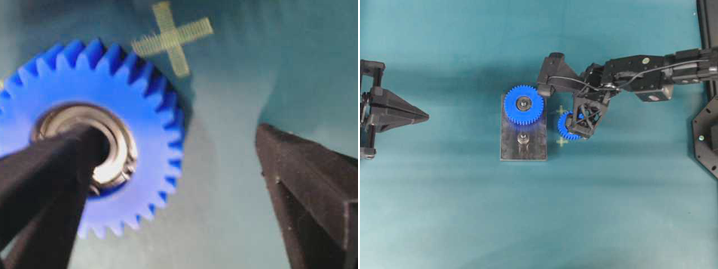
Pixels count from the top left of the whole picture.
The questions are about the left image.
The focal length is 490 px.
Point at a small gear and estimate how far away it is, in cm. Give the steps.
Location: (151, 114)
Edge pixels: (19, 67), (168, 195)
Span in the image = √((168 - 19)² + (195 - 67)²) = 196 px
True span ≈ 6.4 cm
Depth = focal length · true span / span in the image = 490 · 6.4 / 196 = 16.0 cm
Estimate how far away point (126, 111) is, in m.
0.149
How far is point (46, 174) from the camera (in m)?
0.117
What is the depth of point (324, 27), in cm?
15.0
